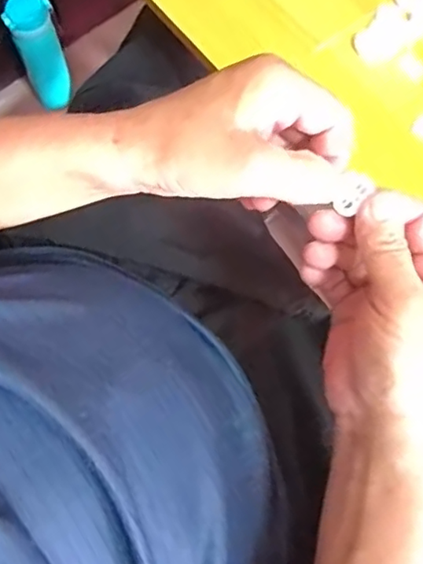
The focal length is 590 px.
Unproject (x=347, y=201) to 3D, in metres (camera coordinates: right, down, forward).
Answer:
(0.070, -0.043, 0.312)

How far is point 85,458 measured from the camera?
262mm

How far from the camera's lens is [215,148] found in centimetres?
27.2

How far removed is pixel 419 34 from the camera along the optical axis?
17.66 inches

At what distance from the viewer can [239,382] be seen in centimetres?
38.2

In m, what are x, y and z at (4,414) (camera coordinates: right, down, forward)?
(-0.093, 0.058, 0.261)

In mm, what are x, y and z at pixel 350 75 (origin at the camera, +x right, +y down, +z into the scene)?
(103, -157, 437)

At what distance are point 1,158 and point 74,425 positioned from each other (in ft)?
0.46

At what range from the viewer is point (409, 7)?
45.3 cm

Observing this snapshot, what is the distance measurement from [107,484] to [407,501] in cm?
13.9

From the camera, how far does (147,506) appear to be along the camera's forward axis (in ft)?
0.92

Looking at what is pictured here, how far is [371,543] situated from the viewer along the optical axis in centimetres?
29.8

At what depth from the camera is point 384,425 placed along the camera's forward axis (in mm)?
298

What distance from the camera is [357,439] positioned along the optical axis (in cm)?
31.2

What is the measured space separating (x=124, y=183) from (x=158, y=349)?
0.10 metres

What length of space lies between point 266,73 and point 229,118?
3.1 centimetres
